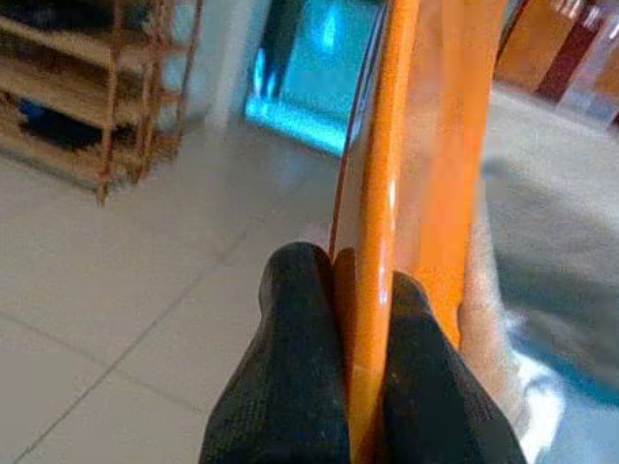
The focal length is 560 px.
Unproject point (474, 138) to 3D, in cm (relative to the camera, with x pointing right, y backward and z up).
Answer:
(6.2, -21.2, 3.6)

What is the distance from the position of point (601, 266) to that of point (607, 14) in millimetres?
455

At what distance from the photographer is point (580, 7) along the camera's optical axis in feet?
2.064

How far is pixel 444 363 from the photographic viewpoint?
0.066 m

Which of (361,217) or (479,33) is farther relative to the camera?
(479,33)

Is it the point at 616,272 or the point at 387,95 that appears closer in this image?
the point at 387,95

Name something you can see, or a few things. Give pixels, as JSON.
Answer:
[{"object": "wooden rack", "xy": [60, 83]}, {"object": "orange plate", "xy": [425, 121]}]

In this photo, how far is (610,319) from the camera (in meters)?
0.303

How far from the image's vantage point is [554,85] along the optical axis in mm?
666

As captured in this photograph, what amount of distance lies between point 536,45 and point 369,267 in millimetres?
684

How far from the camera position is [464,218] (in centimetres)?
21.3

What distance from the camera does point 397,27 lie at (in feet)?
0.237

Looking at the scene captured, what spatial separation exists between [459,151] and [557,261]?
5.02 inches

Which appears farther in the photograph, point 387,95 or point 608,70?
point 608,70

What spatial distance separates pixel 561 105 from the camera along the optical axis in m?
0.672

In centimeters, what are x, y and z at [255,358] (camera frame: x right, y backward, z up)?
(-0.7, -6.6, -1.5)

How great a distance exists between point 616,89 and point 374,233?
69.4cm

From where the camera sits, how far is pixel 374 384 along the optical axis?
63 mm
